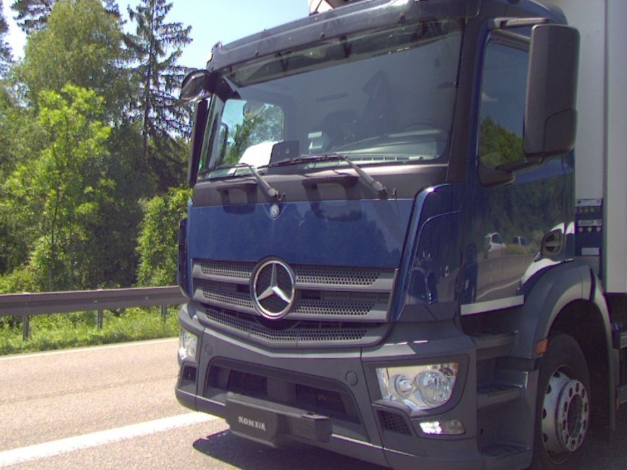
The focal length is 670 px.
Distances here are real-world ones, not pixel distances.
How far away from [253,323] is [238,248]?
1.64 ft

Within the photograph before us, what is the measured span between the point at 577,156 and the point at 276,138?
221cm

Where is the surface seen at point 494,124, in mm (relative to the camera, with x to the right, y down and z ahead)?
(1109, -672, 4586)

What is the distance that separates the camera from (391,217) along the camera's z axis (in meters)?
3.80

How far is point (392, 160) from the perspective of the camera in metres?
3.79

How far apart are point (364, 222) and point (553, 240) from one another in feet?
3.93

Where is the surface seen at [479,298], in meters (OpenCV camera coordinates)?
(0.79, 0.30, 3.55)

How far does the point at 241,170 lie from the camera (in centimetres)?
471

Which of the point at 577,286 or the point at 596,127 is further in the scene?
the point at 596,127

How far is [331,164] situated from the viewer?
4145 millimetres

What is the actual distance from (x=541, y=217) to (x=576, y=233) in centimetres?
106

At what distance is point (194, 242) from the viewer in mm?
4983

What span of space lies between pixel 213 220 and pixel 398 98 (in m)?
1.82

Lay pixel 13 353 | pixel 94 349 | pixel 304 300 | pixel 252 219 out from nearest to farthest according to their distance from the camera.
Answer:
pixel 304 300 < pixel 252 219 < pixel 13 353 < pixel 94 349

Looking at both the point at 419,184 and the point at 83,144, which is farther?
the point at 83,144

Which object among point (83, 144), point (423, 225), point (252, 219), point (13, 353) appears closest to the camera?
point (423, 225)

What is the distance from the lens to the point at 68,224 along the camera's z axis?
22110 mm

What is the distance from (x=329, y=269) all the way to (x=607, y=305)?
2.38 meters

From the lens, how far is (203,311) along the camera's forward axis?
4797 mm

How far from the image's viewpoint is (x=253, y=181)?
14.5ft

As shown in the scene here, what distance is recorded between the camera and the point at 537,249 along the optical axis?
430cm

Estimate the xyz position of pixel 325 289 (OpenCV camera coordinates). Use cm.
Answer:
(6, 31, 414)

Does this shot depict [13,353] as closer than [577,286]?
No
